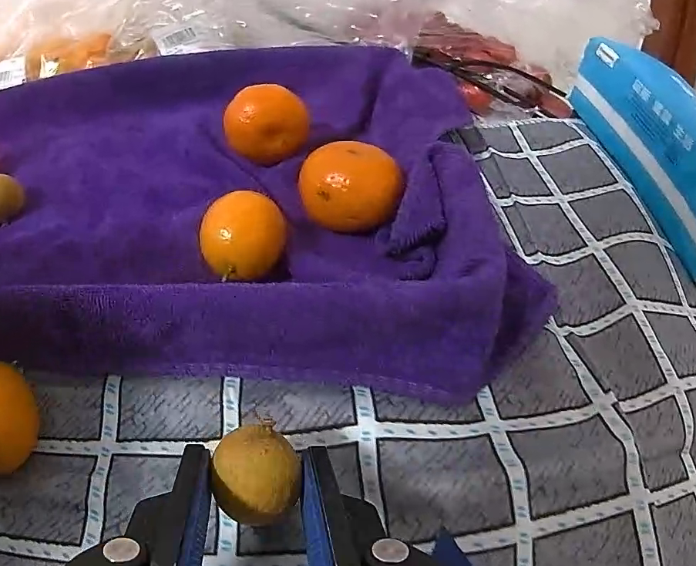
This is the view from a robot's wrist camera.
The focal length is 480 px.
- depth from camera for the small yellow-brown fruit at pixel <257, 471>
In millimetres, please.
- 98 mm
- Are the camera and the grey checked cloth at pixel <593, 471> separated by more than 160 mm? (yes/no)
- No
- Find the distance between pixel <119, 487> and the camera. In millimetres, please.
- 122 mm
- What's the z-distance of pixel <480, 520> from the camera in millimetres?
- 119 mm
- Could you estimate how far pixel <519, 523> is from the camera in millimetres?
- 117 mm
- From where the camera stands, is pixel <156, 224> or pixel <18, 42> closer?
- Pixel <156, 224>
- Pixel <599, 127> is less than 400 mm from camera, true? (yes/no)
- Yes
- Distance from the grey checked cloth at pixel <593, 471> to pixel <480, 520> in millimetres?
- 41 mm
